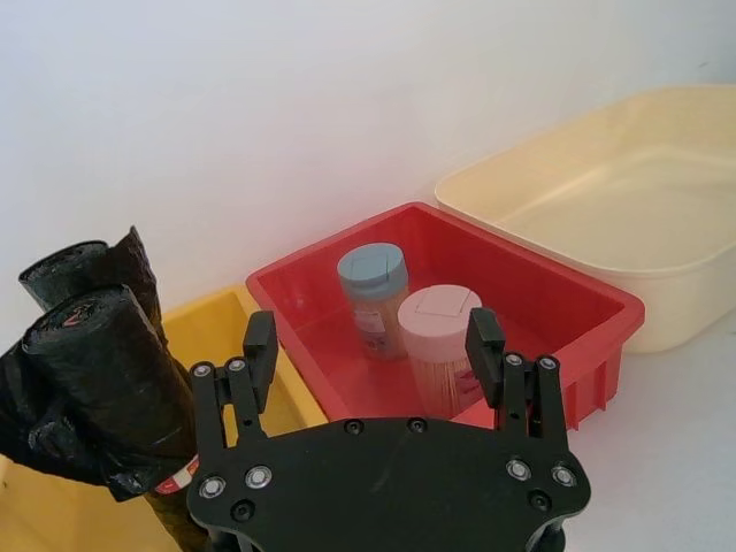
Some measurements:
What is the depth value of the garbage bag located at (98, 350)? A rough figure will do. -> 18 cm or so.
What's the span of the garbage bag located at (98, 350) along its longest direction? A rough figure will do. -> It's about 10 cm long.
Of the blue-lidded jar located at (374, 276) and the pink-lidded jar located at (435, 313), which sits deeper in the scene? -> The farther one is the blue-lidded jar.
